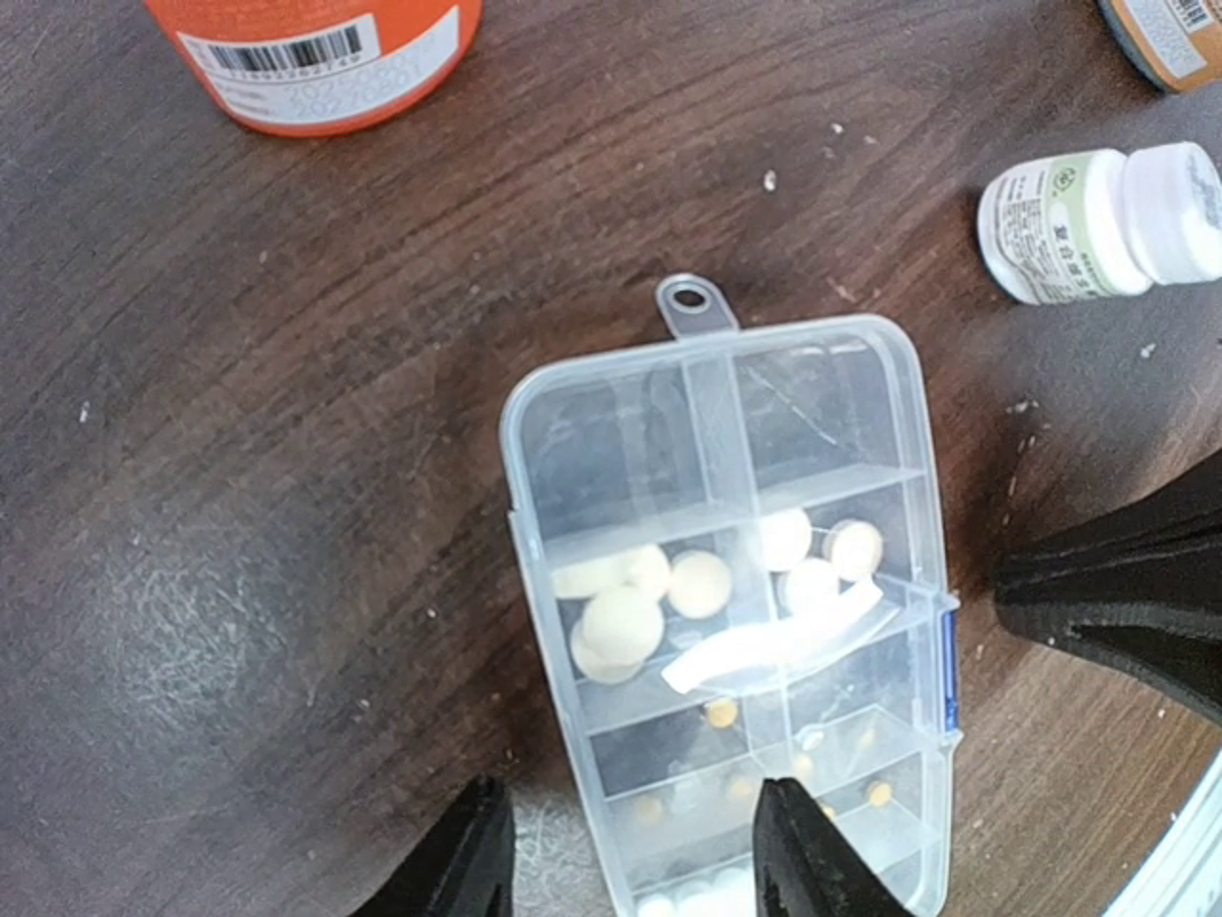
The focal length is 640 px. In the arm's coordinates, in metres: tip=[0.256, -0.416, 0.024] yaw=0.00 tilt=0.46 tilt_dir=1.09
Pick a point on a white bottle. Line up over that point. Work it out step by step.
White bottle: at (1096, 224)
Spot straight below the gripper: (627, 794)
Gap right in the image ≈ 0.080 m
Gap up in the image ≈ 0.099 m
Image right, in the arm's axes = (cos(yaw), sin(yaw)) = (cos(0.00), sin(0.00)) = (1.000, 0.000)
Image up, in the arm's axes = (-sin(yaw), cos(yaw)) = (0.000, 1.000)
Move = gap right · image right + gap up · image up = 0.080 · (1.000, 0.000) + 0.099 · (0.000, 1.000) = (0.080, 0.099) m
New position = tip + move = (0.256, -0.416) + (0.080, 0.099) = (0.336, -0.317) m
Length of the move = √(0.080² + 0.099²) = 0.127 m
Lined up already (within 0.02 m)? 0.127 ≥ 0.02, so no
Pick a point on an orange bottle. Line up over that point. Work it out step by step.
Orange bottle: at (298, 67)
Spot straight below the gripper: (627, 794)
Gap right in the image ≈ -0.050 m
Gap up in the image ≈ 0.108 m
Image right, in the arm's axes = (cos(yaw), sin(yaw)) = (cos(0.00), sin(0.00)) = (1.000, 0.000)
Image up, in the arm's axes = (-sin(yaw), cos(yaw)) = (0.000, 1.000)
Move = gap right · image right + gap up · image up = -0.050 · (1.000, 0.000) + 0.108 · (0.000, 1.000) = (-0.050, 0.108) m
New position = tip + move = (0.256, -0.416) + (-0.050, 0.108) = (0.206, -0.308) m
Length of the move = √((-0.050)² + 0.108²) = 0.119 m
Lined up already (within 0.02 m)? 0.119 ≥ 0.02, so no
